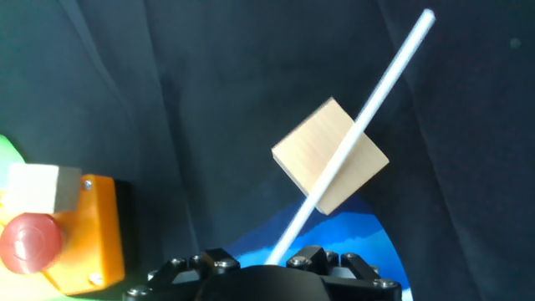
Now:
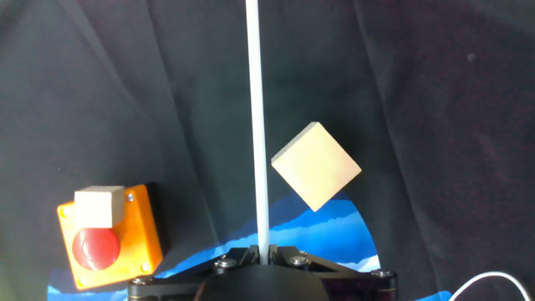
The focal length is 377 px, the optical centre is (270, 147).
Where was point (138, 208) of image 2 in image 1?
[96, 200]
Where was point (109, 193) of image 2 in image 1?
[55, 166]
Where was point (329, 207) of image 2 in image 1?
[347, 222]
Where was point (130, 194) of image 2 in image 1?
[89, 181]
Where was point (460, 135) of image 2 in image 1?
[508, 136]
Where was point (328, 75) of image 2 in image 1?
[344, 61]
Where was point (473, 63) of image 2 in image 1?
[517, 51]
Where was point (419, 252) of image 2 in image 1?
[465, 286]
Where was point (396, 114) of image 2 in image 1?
[428, 108]
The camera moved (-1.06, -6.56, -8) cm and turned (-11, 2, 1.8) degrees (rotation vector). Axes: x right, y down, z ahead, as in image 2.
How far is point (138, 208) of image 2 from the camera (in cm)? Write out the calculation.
In image 1: (96, 200)
Lens distortion: small
Without the rotation = (96, 200) rotated by (11, -2, -1.8) degrees = (82, 133)
Shift in y = 133 − 208 = -75 px
Pixels from centre = 133 − 147 = -14 px
Depth = (focal length × move down − pixels from centre × move ahead) / shift = (377 × (-6.56) − (-14) × (-8)) / (-75) = (-2473.12 − 112) / (-75) = -2585.12 / (-75) = 34.5 cm
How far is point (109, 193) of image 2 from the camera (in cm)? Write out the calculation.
In image 1: (55, 166)
Lens distortion: small
Without the rotation = (55, 166) rotated by (11, -2, -1.8) degrees = (35, 100)
Shift in y = 100 − 193 = -93 px
Pixels from centre = 100 − 147 = -47 px
Depth = (focal length × move down − pixels from centre × move ahead) / shift = (377 × (-6.56) − (-47) × (-8)) / (-93) = (-2473.12 − 376) / (-93) = -2849.12 / (-93) = 30.6 cm
